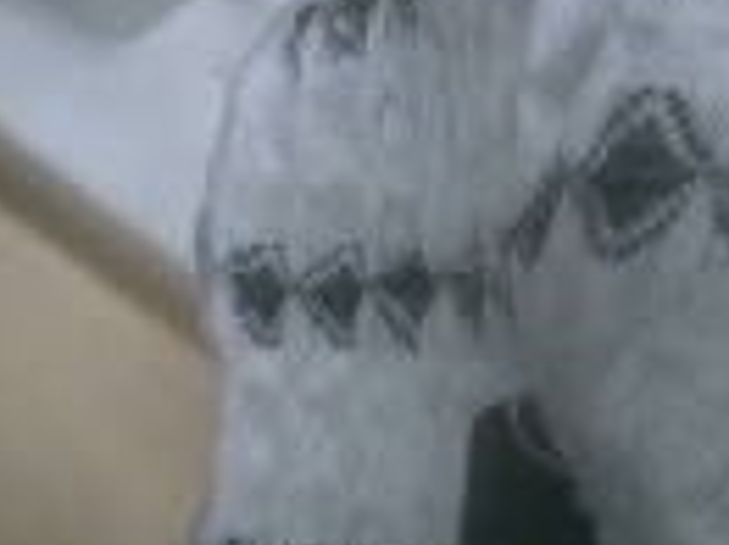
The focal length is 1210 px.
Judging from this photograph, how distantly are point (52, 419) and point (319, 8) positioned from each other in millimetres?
75

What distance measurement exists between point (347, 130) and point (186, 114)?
6.0cm

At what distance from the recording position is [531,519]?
7.8 cm

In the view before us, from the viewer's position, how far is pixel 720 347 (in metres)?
0.072

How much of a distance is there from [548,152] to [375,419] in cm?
4.4

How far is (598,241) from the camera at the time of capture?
78mm

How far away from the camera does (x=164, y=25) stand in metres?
0.193

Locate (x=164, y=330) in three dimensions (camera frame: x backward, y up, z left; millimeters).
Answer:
(-184, -9, 29)

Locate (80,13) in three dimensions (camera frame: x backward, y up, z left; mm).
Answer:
(-195, 38, 41)

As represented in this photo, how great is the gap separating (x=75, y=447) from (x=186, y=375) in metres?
0.018

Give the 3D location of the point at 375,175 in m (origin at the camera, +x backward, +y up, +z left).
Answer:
(-0.125, 0.010, -0.002)

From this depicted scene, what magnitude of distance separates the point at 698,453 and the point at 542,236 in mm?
19

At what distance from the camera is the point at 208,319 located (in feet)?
0.456

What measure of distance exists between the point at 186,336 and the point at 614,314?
11.5 cm

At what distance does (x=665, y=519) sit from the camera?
72 millimetres

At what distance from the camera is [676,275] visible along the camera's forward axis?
0.243 ft

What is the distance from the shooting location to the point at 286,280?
0.132 m

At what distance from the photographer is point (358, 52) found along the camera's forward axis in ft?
0.425
